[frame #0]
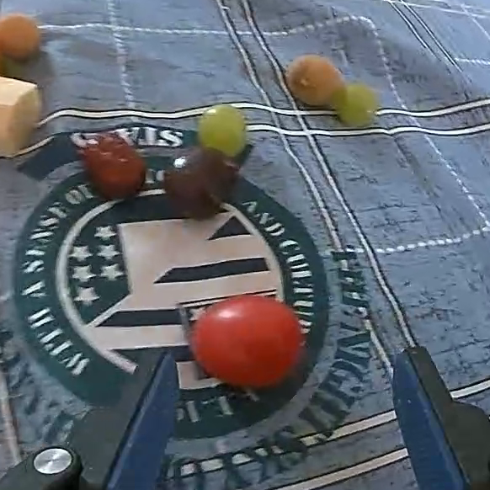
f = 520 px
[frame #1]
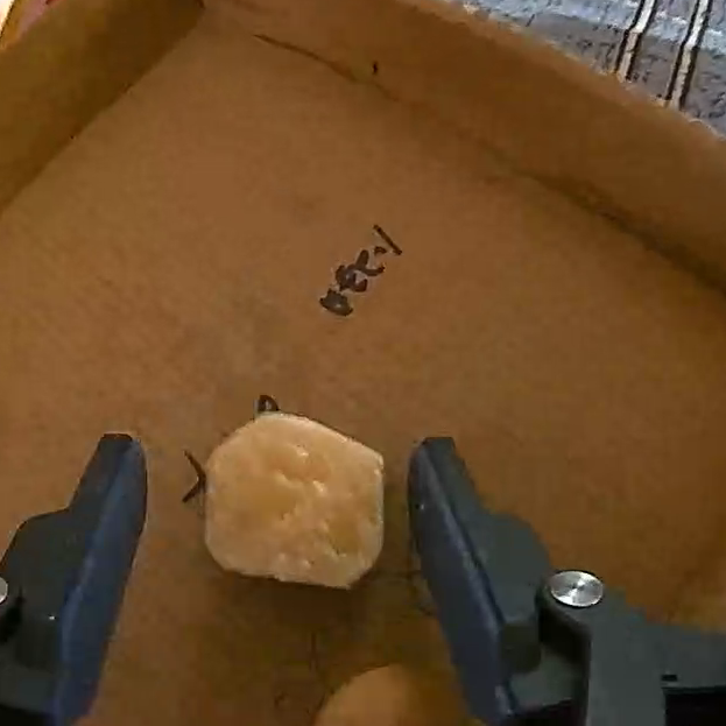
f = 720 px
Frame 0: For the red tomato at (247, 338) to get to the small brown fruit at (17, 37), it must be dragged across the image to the left.
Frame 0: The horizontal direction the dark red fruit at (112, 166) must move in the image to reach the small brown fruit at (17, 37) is left.
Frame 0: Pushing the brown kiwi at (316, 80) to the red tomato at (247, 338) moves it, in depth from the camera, closer
